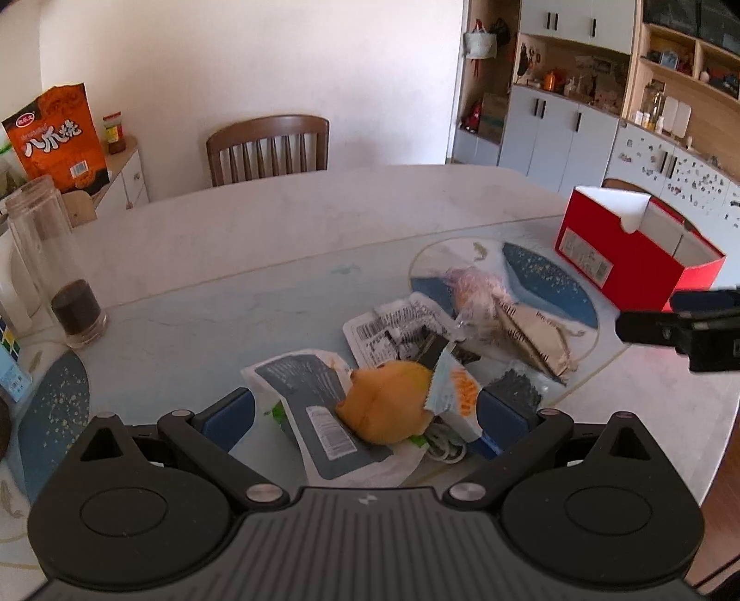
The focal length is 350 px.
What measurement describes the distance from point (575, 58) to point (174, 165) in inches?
110.99

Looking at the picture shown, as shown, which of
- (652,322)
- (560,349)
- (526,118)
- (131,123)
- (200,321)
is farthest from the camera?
(526,118)

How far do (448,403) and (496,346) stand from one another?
0.475 ft

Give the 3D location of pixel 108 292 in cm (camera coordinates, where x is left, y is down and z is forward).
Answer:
(32.3, -1.9, 34.6)

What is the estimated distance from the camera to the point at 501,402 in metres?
0.11

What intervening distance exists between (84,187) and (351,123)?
999 mm

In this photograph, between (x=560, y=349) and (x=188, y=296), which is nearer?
(x=560, y=349)

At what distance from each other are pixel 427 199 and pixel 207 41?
37.45 inches

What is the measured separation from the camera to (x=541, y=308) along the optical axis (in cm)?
36.7

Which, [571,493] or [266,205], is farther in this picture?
[266,205]

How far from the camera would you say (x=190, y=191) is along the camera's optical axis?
43.44 inches

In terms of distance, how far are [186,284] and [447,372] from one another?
1.013 feet

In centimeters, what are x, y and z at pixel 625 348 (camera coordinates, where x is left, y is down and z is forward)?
(-30.3, 4.8, 32.1)

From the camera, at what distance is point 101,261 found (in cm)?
39.3

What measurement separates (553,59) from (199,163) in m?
2.76

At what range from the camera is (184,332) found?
1.010ft

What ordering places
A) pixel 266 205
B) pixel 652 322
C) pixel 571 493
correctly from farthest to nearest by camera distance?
pixel 266 205, pixel 652 322, pixel 571 493

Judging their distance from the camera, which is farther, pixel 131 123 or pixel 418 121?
pixel 418 121

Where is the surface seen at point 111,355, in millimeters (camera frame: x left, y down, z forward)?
(254, 47, 275)

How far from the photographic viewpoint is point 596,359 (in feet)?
1.00

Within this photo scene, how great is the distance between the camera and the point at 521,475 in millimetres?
63

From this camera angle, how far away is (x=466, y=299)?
1.029 ft

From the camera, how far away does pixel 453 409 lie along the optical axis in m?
0.19
